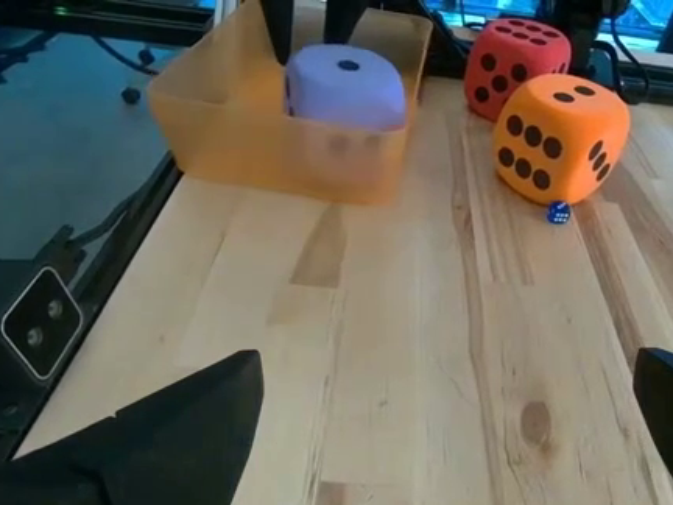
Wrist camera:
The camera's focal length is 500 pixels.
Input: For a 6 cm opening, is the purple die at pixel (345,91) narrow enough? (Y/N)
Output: N
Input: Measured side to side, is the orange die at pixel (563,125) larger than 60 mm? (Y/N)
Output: Y
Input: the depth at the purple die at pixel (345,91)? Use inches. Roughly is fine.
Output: 14 in
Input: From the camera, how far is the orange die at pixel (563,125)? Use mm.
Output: 372 mm
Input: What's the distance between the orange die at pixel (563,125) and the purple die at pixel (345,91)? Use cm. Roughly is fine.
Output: 16 cm
